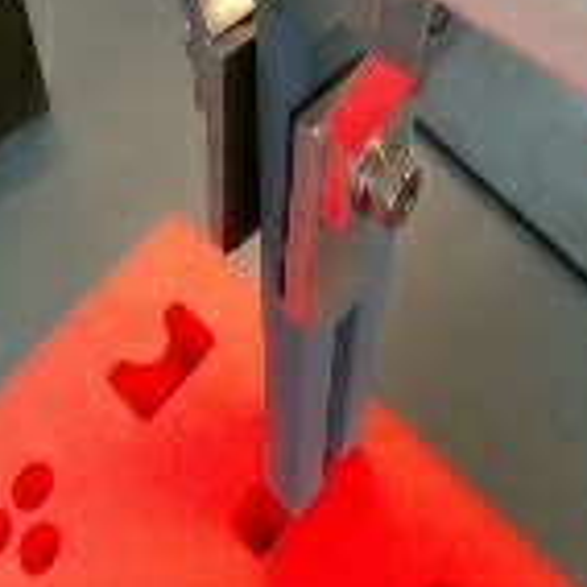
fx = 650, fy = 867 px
The depth of pixel (97, 411) is 25.6 cm.
Looking through the camera, pixel (237, 101) is about 12.6 cm away.
Behind pixel (576, 274), at a greater camera distance, sits pixel (88, 51), by 7.7 cm.
Pixel (250, 126) is at a depth of 13.2 cm.
Measured point to point, pixel (254, 105) and pixel (88, 51) are 35.2 cm apart.
